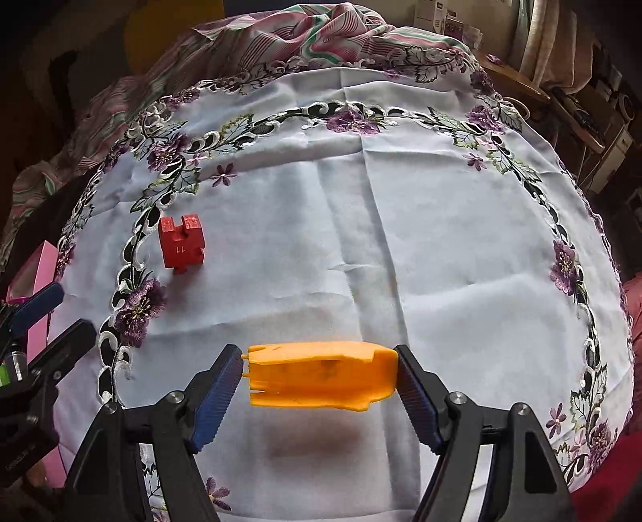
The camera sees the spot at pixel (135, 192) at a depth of 8.6 in.
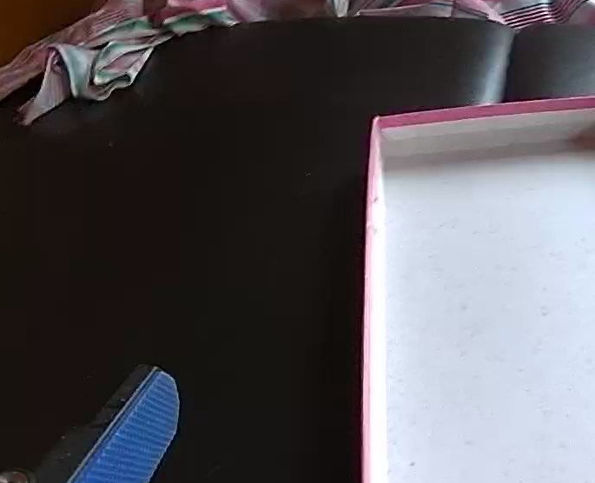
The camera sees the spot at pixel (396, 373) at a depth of 9.2 in.
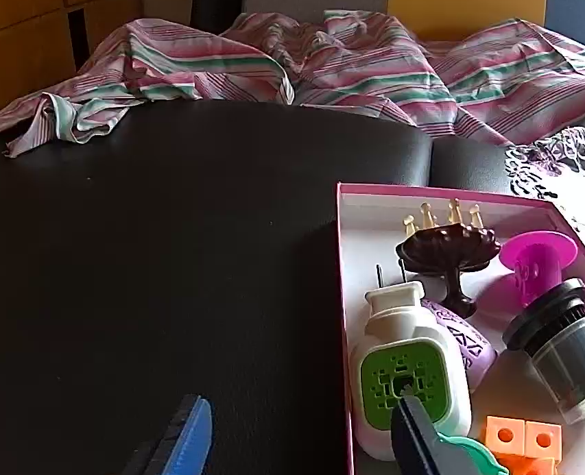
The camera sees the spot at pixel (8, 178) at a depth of 17.1 in.
